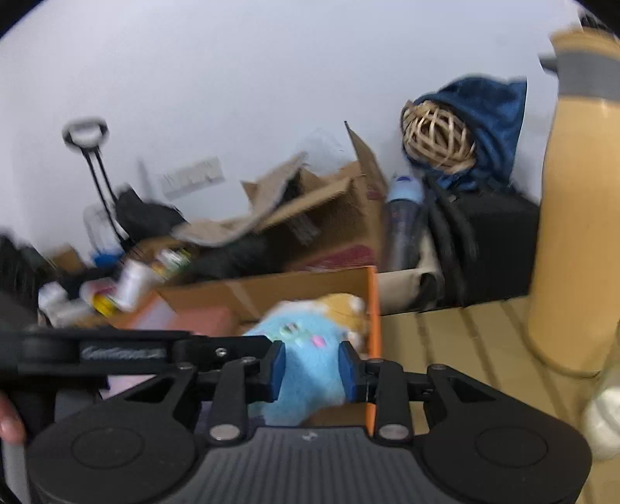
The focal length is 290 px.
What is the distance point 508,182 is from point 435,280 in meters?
0.407

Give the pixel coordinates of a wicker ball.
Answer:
(438,136)

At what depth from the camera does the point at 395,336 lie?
12.10 inches

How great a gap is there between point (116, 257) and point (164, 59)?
75.9cm

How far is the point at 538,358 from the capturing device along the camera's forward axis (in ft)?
0.702

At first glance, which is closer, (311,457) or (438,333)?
(311,457)

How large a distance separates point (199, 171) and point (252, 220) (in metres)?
0.544

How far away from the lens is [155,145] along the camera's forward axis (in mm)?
817

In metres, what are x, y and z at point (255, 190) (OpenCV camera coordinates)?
(-0.122, -0.197, 0.599)

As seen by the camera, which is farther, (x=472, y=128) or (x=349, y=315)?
(x=472, y=128)

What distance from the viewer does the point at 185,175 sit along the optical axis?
0.865 m

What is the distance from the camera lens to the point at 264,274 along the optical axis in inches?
16.30

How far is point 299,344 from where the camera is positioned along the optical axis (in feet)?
0.462

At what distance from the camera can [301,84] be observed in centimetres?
68.0

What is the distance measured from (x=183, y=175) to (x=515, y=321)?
0.983 meters

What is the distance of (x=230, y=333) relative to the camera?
35.9cm

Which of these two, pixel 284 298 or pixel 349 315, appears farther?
pixel 284 298

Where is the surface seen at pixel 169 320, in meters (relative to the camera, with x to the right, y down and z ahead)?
(-0.214, 0.060, 0.397)
